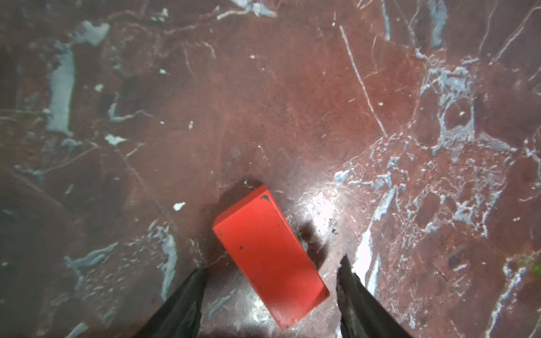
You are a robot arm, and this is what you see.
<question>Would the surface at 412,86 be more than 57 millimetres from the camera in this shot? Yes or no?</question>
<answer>yes</answer>
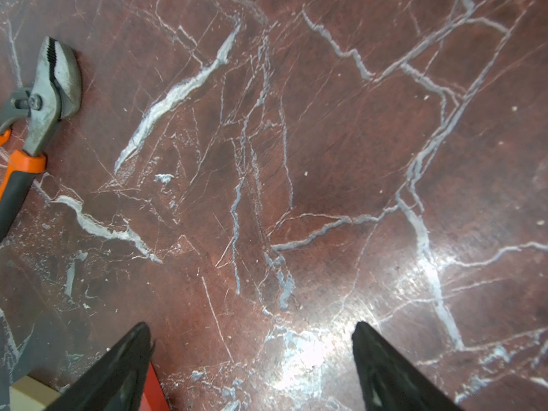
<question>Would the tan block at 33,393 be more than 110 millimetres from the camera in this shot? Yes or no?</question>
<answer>yes</answer>
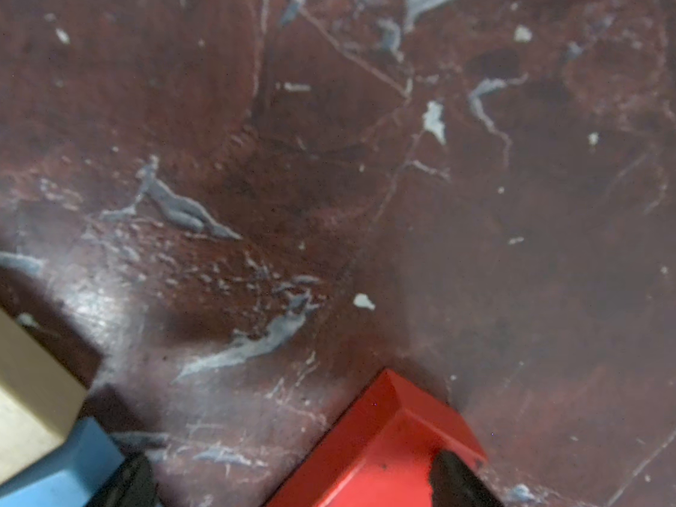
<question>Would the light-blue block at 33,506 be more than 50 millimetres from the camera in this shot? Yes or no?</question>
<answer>yes</answer>
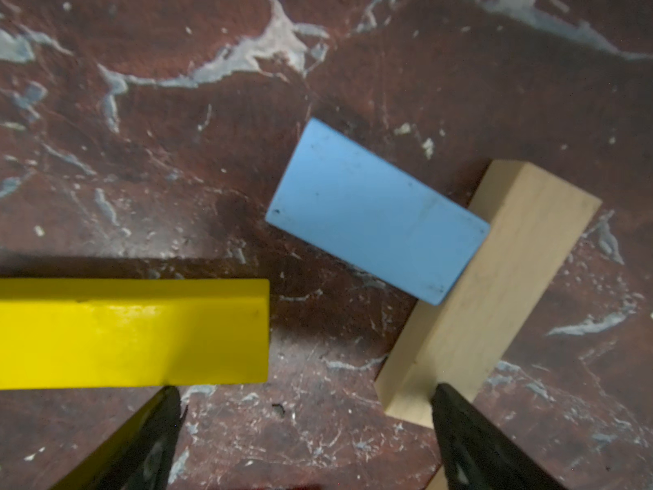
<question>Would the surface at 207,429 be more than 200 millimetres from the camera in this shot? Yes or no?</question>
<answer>no</answer>
